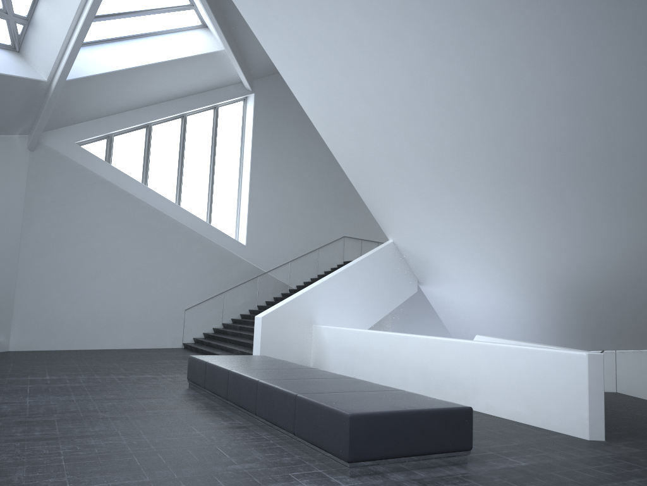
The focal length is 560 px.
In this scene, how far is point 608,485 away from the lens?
5184 mm

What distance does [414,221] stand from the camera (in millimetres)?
15003

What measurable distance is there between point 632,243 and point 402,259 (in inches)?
369

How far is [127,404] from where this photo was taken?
8223mm

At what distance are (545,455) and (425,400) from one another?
151 centimetres

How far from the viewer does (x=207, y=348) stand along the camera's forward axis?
55.8 feet

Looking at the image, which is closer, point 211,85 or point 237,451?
point 237,451

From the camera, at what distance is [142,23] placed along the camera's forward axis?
16.5 metres

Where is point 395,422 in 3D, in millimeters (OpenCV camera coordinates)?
(683, 1706, 5337)

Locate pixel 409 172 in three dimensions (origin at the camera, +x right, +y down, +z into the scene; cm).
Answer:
(199, -162, 1291)

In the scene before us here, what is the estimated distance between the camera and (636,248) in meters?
8.95

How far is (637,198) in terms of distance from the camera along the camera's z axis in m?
8.05

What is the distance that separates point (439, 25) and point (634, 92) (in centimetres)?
294

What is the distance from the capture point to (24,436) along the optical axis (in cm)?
608

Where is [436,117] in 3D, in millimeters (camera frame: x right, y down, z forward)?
(2085, -2305, 10299)

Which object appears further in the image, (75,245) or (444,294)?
(444,294)

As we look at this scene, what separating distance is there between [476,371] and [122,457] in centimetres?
565

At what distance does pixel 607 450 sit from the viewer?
6.60 metres

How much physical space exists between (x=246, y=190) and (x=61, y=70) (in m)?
8.38

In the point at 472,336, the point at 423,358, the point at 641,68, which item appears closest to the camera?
the point at 641,68

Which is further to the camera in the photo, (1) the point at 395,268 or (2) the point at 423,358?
(1) the point at 395,268

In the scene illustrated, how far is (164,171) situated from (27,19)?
6693 mm

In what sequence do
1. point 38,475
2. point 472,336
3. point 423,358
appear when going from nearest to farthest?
point 38,475
point 423,358
point 472,336
